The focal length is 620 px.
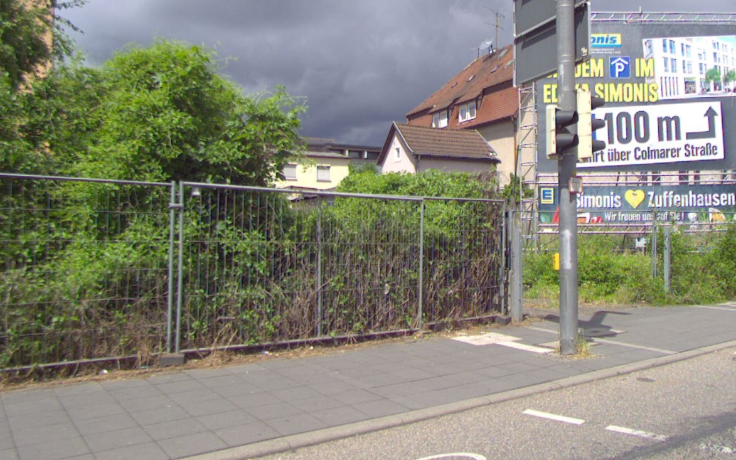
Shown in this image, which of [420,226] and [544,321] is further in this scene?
[544,321]

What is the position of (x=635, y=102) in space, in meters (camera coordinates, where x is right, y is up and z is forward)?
(7.38, 3.37, 16.72)

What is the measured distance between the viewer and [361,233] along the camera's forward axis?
8.63 meters

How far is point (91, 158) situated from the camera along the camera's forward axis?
320 inches

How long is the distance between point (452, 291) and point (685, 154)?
10938 millimetres

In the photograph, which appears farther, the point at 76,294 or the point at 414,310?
the point at 414,310

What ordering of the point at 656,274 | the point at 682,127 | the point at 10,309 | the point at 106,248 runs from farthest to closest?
the point at 682,127 > the point at 656,274 > the point at 106,248 > the point at 10,309

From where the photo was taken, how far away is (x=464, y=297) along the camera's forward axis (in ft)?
31.9

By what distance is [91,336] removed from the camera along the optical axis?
6.67 metres

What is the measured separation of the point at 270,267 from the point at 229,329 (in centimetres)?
114

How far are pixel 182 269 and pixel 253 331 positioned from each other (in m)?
1.11

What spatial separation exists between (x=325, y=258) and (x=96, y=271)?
2.75 m

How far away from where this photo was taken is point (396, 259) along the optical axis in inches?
352

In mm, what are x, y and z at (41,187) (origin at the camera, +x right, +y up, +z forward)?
(-3943, 496, 7832)

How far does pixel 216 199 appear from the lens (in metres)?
8.11

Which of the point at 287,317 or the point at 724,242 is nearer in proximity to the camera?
the point at 287,317

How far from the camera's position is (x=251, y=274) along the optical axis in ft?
25.6

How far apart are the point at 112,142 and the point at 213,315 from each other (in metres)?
2.44

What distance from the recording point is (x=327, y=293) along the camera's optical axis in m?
8.14

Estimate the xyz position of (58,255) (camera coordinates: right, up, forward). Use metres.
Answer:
(-3.91, -0.31, 8.17)

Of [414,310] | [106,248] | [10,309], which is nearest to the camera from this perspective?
[10,309]

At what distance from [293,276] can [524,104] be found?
11.3 metres

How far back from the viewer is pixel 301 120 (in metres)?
8.20
